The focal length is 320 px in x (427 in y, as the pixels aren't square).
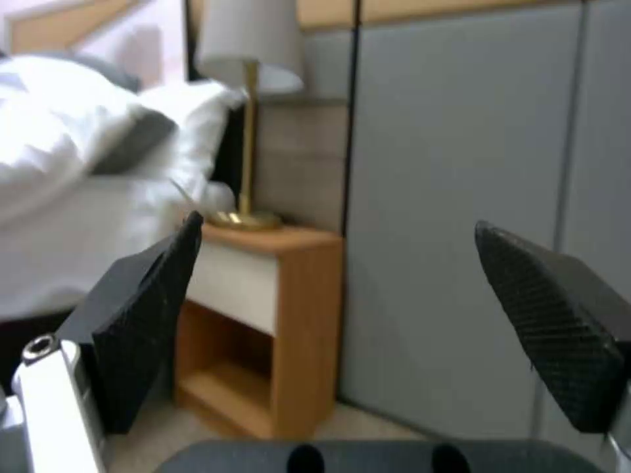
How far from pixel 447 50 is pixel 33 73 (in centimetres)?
98.0

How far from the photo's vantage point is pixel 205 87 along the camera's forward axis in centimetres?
105.1

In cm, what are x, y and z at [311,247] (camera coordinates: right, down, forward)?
(-1.0, 1.8, 80.1)

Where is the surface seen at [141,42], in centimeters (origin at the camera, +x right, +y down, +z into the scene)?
(-67.6, -57.1, 123.6)

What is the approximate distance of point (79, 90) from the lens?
2.319ft

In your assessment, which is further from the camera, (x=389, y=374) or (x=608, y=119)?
(x=389, y=374)

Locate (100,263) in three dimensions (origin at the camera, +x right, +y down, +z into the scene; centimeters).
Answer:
(-47.6, 4.2, 70.5)

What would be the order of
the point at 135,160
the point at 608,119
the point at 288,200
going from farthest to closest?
the point at 288,200 > the point at 135,160 > the point at 608,119

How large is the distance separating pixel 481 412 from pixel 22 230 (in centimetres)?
107.8

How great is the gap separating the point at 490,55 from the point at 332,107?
430mm

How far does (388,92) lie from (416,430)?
2.430ft

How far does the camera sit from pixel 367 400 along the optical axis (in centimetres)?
100.5

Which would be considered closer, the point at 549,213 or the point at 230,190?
the point at 549,213

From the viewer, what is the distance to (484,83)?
81.1 centimetres

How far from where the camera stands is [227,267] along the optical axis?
78.3 cm

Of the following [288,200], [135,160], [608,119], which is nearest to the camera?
[608,119]

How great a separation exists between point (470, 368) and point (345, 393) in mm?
384

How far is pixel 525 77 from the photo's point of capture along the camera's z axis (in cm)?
77.2

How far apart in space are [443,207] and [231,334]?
2.440 feet

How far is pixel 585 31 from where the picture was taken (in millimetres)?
718

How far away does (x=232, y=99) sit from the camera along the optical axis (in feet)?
3.477

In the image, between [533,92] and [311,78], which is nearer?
[533,92]

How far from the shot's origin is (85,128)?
2.195 ft
